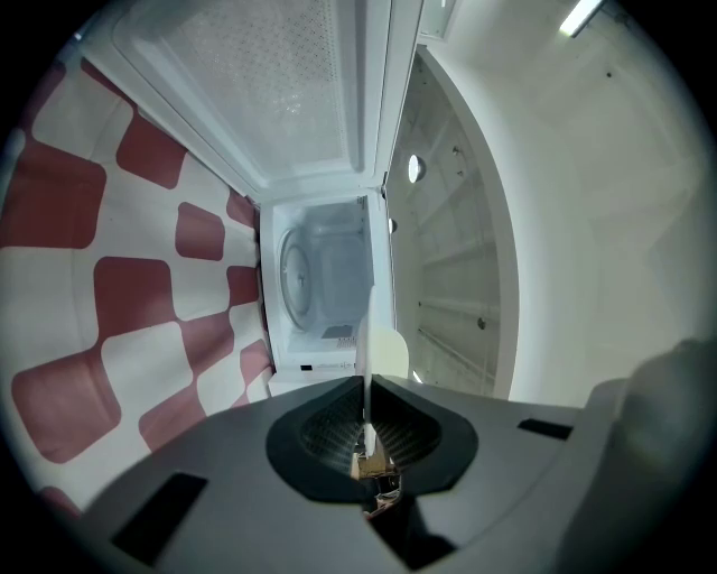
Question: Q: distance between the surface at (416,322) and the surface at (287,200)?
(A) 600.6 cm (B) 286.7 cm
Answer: A

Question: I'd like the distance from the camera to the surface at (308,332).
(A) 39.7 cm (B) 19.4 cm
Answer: A

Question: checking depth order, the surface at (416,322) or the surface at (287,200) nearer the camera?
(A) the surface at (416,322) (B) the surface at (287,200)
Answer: B

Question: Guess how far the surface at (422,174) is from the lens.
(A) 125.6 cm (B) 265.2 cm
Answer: B

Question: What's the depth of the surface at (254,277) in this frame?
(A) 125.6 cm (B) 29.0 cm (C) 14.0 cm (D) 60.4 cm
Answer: B

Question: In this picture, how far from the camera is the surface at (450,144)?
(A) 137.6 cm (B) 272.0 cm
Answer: B

